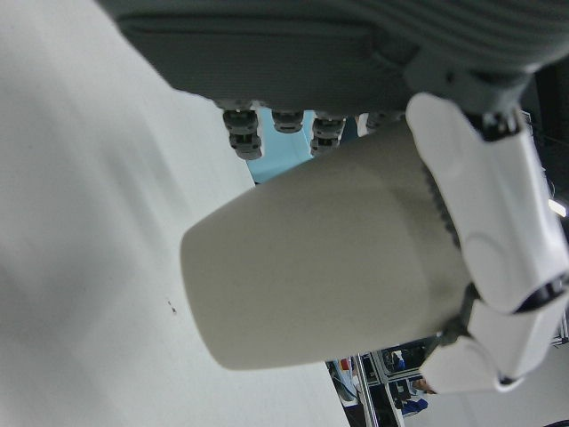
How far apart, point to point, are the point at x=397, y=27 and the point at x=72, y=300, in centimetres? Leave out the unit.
18.0

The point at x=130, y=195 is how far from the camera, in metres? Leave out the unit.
0.255

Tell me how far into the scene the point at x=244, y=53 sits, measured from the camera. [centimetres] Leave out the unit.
7.9

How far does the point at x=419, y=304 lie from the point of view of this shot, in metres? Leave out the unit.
0.110

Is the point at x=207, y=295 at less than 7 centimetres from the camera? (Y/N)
N

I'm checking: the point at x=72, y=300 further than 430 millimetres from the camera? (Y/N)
N

